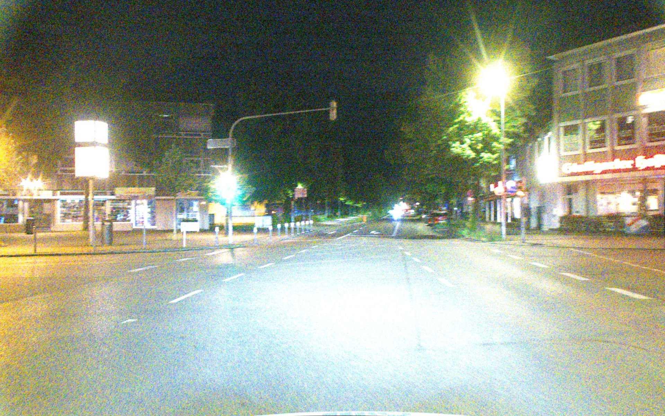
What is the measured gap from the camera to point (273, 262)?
17.4 metres

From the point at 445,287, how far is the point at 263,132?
42291 mm

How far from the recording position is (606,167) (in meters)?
30.3

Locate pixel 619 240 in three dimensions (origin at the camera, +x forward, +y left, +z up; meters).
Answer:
(25.81, -12.98, -1.59)

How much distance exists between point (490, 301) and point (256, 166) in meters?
42.8

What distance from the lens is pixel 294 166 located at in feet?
183

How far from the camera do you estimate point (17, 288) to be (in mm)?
12030

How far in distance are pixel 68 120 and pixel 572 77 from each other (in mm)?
31915

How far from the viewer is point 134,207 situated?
4726 centimetres

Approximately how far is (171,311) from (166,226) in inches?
1589

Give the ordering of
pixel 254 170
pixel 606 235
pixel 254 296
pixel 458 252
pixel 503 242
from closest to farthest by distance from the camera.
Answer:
pixel 254 296
pixel 458 252
pixel 503 242
pixel 606 235
pixel 254 170

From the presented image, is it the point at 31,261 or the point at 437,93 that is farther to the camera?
the point at 437,93

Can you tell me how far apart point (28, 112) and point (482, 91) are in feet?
95.1

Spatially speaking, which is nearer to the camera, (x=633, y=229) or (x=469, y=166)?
(x=633, y=229)

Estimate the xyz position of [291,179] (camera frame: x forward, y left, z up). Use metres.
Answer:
(52.64, 4.36, 2.26)

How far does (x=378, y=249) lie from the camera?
23.8 m

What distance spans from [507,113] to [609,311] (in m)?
25.5

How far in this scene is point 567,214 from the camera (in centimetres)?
3363

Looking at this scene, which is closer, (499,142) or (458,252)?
(458,252)

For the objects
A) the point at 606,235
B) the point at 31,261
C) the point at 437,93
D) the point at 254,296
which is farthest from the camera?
the point at 437,93

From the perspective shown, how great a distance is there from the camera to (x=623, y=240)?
84.3 ft

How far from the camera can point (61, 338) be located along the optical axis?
6.79 m

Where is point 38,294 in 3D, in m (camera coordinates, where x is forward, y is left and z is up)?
(11.20, 6.00, -1.71)
